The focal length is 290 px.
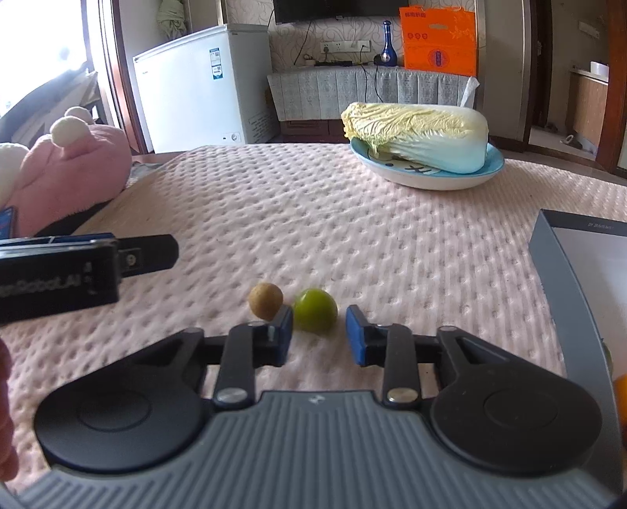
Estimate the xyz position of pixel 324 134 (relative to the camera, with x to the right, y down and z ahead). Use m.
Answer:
(0.039, -0.662, 1.744)

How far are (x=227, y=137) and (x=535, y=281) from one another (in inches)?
71.30

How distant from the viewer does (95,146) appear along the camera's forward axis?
1.009ft

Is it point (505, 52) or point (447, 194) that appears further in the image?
point (505, 52)

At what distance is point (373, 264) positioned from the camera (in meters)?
0.225

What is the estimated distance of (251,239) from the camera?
0.265 metres

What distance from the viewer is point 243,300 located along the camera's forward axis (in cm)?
20.6

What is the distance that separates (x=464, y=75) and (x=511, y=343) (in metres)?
1.613

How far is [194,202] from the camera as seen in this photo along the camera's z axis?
0.335m

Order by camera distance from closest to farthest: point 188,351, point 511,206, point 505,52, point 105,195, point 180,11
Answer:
1. point 188,351
2. point 511,206
3. point 105,195
4. point 505,52
5. point 180,11

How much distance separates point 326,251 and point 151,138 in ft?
7.049

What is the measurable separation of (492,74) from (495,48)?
7.98 inches

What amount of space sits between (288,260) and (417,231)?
0.118 metres

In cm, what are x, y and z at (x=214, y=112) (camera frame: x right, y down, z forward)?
(-64.3, -79.1, 159.6)

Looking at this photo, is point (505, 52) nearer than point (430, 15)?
No

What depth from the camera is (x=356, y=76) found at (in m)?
1.449

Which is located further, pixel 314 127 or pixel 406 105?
pixel 314 127

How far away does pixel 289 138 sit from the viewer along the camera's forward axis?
1844mm

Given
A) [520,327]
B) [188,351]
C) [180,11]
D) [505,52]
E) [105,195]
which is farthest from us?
[180,11]

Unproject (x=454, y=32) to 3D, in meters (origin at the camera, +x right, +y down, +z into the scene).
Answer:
(0.710, -1.083, 1.101)

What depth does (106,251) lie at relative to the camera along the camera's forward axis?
0.263ft

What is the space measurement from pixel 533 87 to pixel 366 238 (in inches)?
84.50

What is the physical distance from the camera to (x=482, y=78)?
4.922ft
